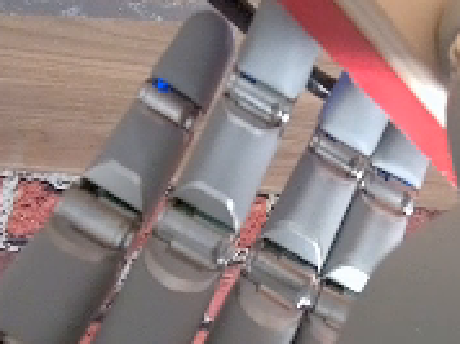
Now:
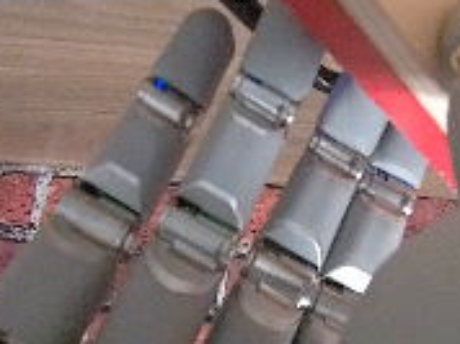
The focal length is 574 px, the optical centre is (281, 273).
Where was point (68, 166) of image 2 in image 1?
[34, 170]
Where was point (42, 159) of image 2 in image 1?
[6, 162]
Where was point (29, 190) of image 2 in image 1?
out of view
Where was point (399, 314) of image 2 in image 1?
on the gripper
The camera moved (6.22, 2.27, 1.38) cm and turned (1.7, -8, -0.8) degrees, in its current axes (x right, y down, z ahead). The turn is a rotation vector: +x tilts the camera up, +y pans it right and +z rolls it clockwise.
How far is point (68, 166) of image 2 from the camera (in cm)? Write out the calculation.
Match in image 1: (34, 170)
Lens distortion: small, but non-square pixels can throw off triangulation
Depth by eye ≈ 62.1 cm
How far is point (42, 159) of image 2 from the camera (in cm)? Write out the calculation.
Match in image 1: (6, 162)
Lens distortion: small, but non-square pixels can throw off triangulation
Depth by eye ≈ 61.3 cm
